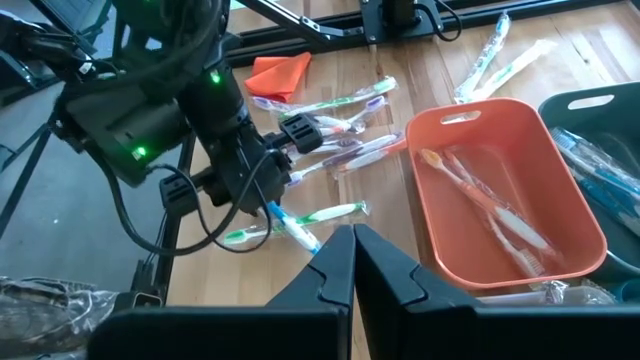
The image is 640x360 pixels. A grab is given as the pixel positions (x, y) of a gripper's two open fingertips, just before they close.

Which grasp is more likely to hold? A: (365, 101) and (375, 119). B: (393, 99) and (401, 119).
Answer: A

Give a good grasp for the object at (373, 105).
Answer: [[351, 117], [398, 99]]

